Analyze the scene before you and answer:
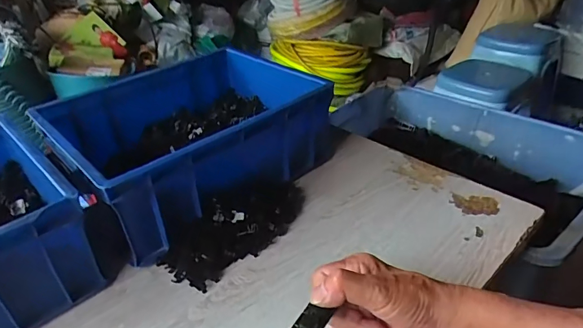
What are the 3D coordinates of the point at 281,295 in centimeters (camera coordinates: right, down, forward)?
(-1.1, 14.1, 45.4)

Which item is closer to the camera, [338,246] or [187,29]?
[338,246]

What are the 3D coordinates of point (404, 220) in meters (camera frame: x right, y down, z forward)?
(0.144, 0.072, 0.541)

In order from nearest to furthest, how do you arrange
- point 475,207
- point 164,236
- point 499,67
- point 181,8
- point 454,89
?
point 164,236 < point 475,207 < point 454,89 < point 499,67 < point 181,8

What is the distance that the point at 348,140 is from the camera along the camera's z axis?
68.7 cm

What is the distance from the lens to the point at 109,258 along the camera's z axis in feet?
1.67

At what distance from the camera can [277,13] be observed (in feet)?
6.37

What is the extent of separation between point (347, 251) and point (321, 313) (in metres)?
0.17

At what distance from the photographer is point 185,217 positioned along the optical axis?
0.51m

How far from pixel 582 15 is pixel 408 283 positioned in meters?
2.08

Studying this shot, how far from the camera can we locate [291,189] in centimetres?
59.1

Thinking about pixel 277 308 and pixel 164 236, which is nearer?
pixel 277 308

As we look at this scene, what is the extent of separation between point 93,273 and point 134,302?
0.06m

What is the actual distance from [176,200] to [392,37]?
186.4 cm

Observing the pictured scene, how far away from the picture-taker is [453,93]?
1575mm

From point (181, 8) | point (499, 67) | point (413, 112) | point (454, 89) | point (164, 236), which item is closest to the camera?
point (164, 236)

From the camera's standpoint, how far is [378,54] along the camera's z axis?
2192mm

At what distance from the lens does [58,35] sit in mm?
1857

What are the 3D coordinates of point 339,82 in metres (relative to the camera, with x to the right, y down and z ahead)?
(0.252, -0.429, 2.215)

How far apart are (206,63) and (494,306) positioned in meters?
0.56

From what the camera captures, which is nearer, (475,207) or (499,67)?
(475,207)

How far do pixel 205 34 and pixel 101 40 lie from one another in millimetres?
612

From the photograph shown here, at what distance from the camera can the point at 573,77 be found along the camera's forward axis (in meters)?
1.92
